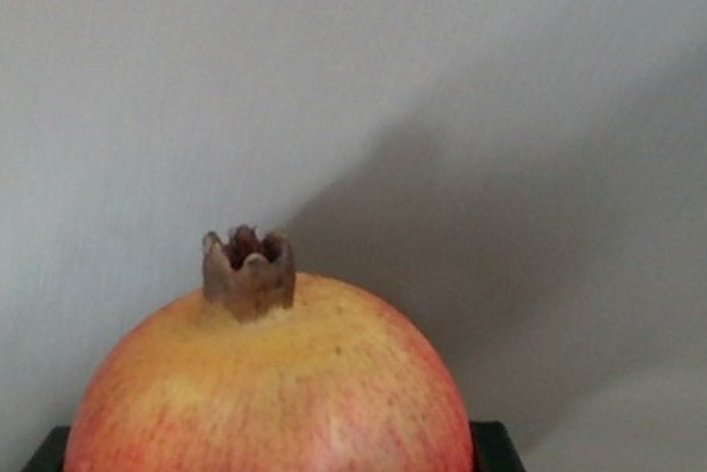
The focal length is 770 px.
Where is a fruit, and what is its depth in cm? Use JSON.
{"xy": [270, 455], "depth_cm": 10.9}
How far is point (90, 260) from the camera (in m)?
0.203
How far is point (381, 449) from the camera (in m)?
0.114
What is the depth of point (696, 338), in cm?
17.4
